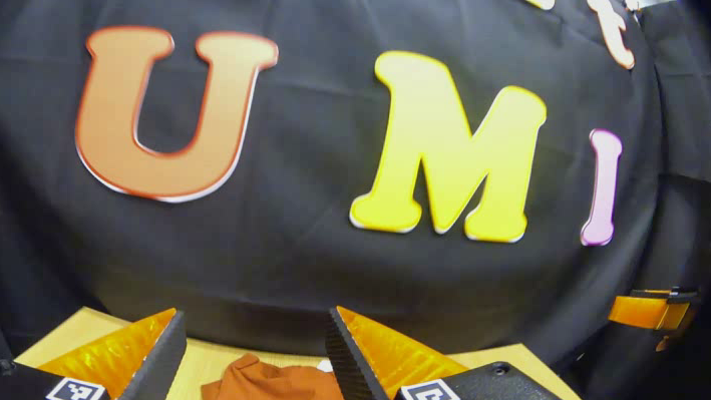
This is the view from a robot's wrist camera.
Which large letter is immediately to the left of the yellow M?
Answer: The orange U
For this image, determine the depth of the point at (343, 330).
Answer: ~115 mm
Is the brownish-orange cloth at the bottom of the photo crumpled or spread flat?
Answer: Crumpled
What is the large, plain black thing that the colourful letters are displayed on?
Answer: A black cloth backdrop
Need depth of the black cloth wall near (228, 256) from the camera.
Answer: ~382 mm
